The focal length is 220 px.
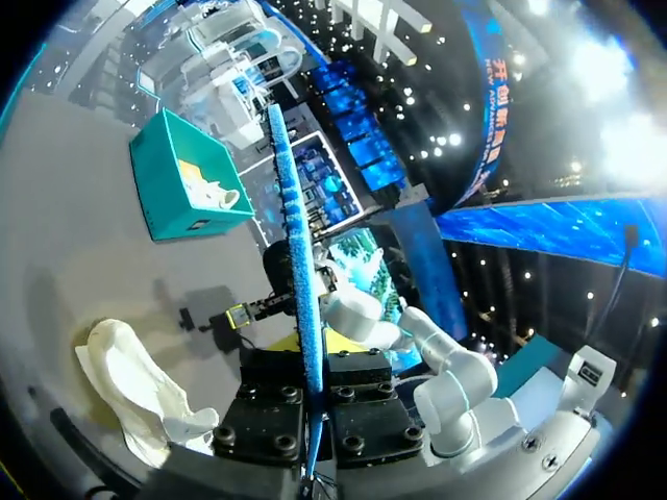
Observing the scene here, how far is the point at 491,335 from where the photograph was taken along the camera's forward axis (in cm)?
471.2

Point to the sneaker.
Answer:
[130,385]

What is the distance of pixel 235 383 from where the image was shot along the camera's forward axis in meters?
0.41

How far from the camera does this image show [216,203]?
542 mm

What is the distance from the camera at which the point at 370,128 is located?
5702 mm

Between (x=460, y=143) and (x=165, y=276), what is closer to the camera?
(x=165, y=276)

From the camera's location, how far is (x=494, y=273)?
4.28 m

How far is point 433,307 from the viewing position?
2.78 metres

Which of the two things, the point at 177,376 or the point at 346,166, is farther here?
the point at 346,166

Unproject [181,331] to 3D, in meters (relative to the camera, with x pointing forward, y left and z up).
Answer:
(0.353, 0.292, -0.166)

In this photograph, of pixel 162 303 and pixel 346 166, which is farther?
pixel 346 166

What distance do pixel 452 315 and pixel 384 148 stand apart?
495.3cm

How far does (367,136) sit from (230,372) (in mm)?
6587

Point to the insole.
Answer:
(296, 261)

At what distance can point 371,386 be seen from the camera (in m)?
0.07

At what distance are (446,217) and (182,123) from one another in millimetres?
5499

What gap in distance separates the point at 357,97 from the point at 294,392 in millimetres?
7180

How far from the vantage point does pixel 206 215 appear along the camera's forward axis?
44.3cm

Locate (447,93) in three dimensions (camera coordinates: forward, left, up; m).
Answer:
(3.376, -2.649, 3.430)
